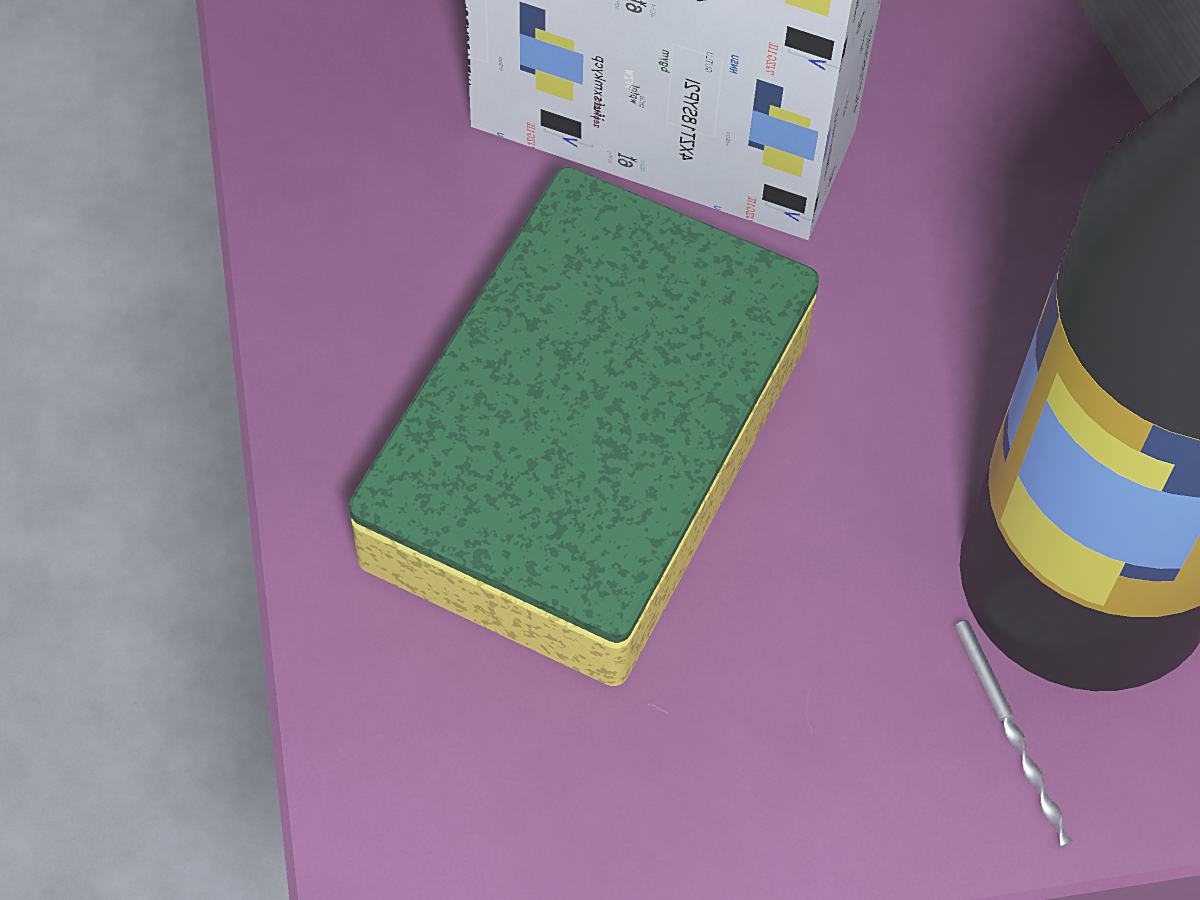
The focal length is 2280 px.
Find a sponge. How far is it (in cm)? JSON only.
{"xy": [585, 424], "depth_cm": 51.5}
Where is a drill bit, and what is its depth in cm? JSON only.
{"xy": [1009, 725], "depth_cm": 51.1}
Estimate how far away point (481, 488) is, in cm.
50.6
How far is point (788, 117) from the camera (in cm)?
53.8
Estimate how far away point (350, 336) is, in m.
0.56
